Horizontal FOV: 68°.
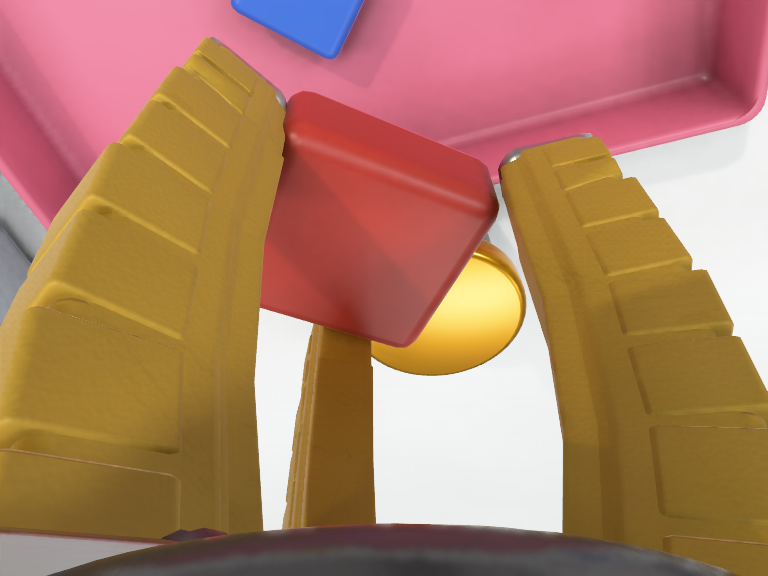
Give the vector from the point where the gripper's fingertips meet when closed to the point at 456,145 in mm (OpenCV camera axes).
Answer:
(40, -58, 165)

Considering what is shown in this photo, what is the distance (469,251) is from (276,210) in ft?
0.141

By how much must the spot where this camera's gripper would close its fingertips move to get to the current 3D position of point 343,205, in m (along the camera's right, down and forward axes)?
(-0.006, -0.001, -0.016)

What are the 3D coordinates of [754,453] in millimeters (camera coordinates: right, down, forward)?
(41, 18, 63)

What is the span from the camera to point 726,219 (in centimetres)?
34.2

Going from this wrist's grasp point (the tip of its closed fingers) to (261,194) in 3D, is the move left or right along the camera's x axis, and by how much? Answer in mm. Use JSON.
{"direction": "left", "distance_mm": 17}

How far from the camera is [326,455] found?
118 millimetres

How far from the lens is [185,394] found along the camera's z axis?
5.7cm

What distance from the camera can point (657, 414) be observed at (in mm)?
70

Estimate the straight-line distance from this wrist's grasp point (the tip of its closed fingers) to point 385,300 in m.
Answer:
0.019

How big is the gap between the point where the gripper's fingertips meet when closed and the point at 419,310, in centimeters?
2.4

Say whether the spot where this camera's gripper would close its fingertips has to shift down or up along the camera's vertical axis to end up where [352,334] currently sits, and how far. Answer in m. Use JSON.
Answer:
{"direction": "down", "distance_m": 0.028}

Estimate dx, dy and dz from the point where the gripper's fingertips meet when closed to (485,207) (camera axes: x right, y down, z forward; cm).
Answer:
(2.3, -0.1, -1.4)

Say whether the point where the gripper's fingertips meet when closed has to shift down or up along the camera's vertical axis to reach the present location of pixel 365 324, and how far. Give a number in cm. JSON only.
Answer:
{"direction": "down", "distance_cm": 2.5}

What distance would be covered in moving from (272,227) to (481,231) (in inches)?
1.76

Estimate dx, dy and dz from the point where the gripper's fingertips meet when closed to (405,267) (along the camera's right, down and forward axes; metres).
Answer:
(0.007, 0.011, -0.005)

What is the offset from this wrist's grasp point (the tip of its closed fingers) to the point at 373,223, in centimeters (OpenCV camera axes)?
(0.0, 0.2, -1.3)

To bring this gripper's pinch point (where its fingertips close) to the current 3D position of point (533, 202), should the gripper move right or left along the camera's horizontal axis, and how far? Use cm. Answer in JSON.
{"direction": "right", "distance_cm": 3.1}

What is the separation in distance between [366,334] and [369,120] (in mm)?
52

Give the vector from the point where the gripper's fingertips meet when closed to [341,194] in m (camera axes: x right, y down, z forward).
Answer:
(-0.007, -0.003, -0.018)
